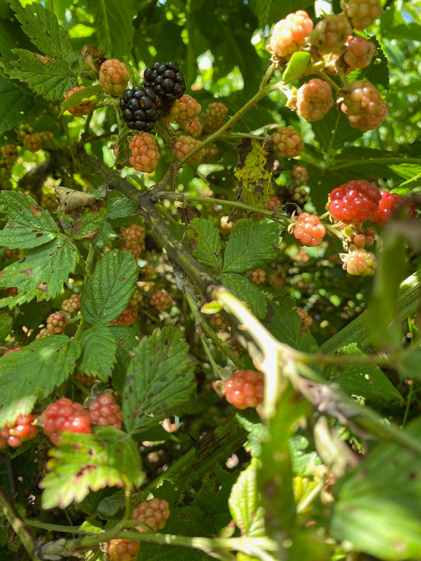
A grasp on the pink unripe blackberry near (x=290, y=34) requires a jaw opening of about 1.1 cm.
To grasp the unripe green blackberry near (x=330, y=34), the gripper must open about 1.3 cm.
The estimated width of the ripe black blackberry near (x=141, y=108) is 1.5 cm.
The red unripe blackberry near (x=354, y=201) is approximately 1.4 cm in width.
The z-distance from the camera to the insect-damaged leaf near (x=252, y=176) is 25.3 cm.
